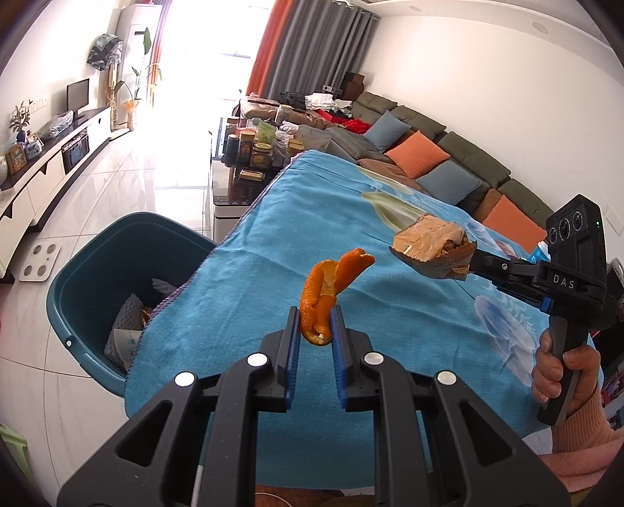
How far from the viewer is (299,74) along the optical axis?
2765 millimetres

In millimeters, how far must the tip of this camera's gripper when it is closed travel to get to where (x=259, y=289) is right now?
52

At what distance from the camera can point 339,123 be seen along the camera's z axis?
231.9 centimetres

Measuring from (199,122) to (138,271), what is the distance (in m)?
3.054

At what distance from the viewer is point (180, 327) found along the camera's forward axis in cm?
12.9

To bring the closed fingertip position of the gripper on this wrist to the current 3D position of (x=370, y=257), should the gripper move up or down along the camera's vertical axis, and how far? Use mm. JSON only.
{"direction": "up", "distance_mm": 31}

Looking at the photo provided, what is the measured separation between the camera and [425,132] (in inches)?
71.90

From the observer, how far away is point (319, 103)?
2.472m

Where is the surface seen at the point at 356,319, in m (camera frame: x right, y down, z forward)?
(0.032, 0.051, 0.175)

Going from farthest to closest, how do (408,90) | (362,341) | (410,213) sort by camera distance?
1. (408,90)
2. (410,213)
3. (362,341)

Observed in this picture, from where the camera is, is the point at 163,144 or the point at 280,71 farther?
the point at 280,71

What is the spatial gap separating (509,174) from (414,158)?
0.818 metres

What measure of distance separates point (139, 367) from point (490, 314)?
0.352 metres

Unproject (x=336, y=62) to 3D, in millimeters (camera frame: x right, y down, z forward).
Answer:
(334, -2820, 2747)

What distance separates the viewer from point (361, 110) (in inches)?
96.51

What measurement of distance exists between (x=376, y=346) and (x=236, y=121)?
4.366 ft

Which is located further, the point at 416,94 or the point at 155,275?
the point at 416,94

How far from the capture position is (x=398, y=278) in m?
0.223

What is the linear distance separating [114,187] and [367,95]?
2.878 meters

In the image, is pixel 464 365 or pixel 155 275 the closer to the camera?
pixel 464 365

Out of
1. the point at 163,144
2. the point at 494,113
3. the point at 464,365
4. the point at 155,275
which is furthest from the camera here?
the point at 163,144

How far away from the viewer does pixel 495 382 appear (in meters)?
0.159

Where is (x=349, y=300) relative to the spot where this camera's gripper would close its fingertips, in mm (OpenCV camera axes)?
(27, 3, 53)

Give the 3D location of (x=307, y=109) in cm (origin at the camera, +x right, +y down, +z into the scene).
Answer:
(-7.5, -167.9, 247.5)

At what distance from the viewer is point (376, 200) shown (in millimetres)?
338

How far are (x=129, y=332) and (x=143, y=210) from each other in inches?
51.13

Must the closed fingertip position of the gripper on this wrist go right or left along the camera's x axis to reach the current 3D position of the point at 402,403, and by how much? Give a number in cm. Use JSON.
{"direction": "right", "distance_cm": 2.5}
